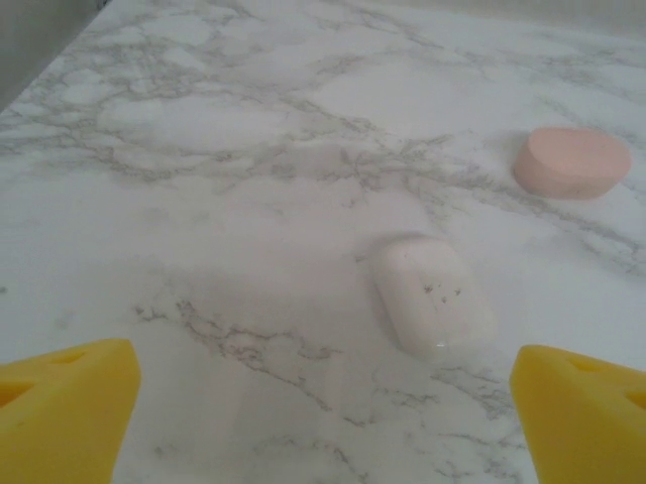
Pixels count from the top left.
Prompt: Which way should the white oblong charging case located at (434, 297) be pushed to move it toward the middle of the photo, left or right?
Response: Left.

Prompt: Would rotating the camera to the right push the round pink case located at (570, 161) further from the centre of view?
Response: No.

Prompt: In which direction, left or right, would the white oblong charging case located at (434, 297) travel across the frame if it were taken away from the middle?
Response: Right.

